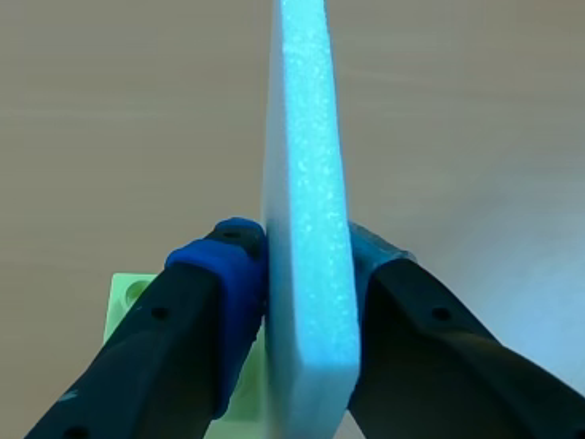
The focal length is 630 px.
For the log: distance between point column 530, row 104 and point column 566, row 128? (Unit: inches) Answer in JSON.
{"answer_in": 0.6}

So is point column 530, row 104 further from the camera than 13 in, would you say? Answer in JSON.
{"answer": false}

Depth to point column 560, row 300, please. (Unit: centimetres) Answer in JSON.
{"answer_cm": 19.1}

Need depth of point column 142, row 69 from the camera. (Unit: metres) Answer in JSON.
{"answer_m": 0.241}

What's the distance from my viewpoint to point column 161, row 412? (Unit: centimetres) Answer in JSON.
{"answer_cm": 7.3}

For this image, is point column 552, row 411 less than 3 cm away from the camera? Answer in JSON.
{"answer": false}

